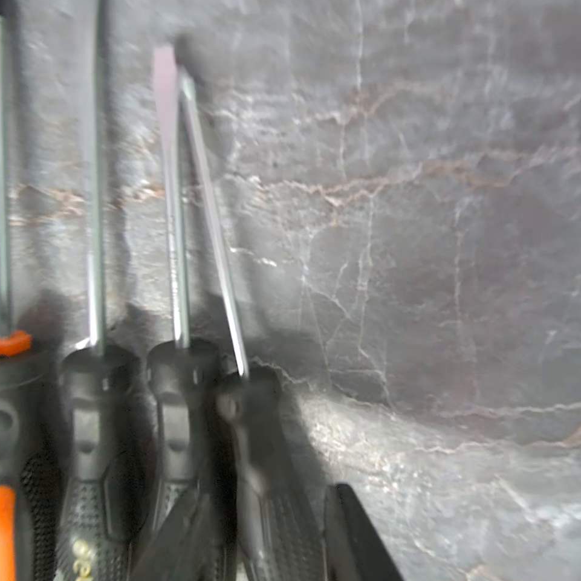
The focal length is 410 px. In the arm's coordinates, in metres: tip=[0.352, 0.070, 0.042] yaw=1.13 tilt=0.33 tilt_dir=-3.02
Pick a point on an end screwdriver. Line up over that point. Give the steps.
End screwdriver: at (257, 428)
Going straight down, the gripper lands at: (277, 471)
Error right in the image ≈ -0.006 m
Error up in the image ≈ 0.012 m
Image right, in the arm's axes = (cos(yaw), sin(yaw)) = (cos(1.13), sin(1.13)) = (0.427, 0.904)
Image up, in the arm's axes = (-sin(yaw), cos(yaw)) = (-0.904, 0.427)
Move = error right × image right + error up × image up = -0.006 × (0.427, 0.904) + 0.012 × (-0.904, 0.427) = (-0.013, 0.000) m
Target = tip + move = (0.352, 0.070) + (-0.013, 0.000) = (0.339, 0.070) m
Distance to move = √((-0.013)² + 0.000²) = 0.013 m
Lined up before the move (within 0.02 m)? 0.013 < 0.02, so yes
